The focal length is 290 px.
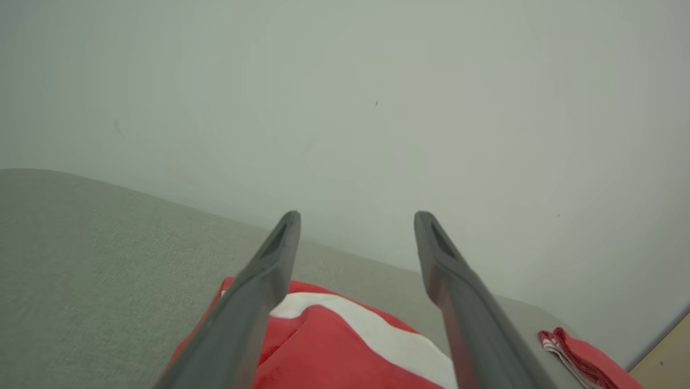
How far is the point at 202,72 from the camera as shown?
46.8 cm

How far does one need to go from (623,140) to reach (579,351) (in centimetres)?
52.3

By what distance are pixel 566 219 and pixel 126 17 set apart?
38.94 inches

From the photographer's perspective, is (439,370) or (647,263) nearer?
(439,370)

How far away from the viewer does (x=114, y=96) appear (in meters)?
0.464

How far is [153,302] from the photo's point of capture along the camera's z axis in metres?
0.242

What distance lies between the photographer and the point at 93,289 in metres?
0.231

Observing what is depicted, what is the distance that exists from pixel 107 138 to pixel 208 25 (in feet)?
0.843

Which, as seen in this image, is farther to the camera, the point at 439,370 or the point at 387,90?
the point at 387,90

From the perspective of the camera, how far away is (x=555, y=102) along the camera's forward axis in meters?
0.580

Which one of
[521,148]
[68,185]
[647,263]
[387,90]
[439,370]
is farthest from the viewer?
[647,263]

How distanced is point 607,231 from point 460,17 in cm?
69.3

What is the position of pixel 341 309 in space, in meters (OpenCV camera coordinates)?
(-0.003, 0.097, 0.244)

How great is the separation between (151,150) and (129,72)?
129 millimetres

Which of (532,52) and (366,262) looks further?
(532,52)

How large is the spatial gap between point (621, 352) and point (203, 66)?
5.076 ft

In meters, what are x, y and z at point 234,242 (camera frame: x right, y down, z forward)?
(-0.140, 0.061, 0.367)

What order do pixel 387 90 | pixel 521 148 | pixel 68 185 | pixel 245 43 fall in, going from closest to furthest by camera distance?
pixel 68 185, pixel 245 43, pixel 387 90, pixel 521 148

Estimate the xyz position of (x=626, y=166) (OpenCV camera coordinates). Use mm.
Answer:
(697, -70, 667)

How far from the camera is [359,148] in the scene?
21.79 inches

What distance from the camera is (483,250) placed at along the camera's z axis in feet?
2.283

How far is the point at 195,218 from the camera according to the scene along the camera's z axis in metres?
0.391

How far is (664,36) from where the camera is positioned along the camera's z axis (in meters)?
0.563
